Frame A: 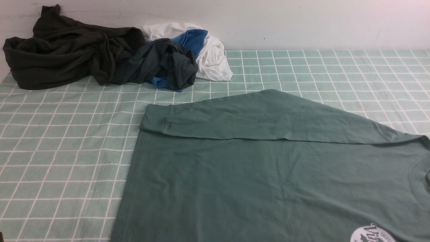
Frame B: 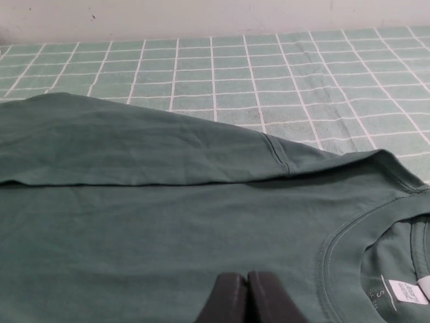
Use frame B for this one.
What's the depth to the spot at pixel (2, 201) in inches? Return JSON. {"estimate_in": 16.3}
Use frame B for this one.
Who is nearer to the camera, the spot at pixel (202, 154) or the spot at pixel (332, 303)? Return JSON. {"estimate": "spot at pixel (332, 303)"}
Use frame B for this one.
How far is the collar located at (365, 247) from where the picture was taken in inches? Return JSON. {"estimate_in": 13.8}
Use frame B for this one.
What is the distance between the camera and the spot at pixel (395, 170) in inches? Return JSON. {"estimate_in": 16.8}
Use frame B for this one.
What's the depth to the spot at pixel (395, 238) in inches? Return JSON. {"estimate_in": 14.0}
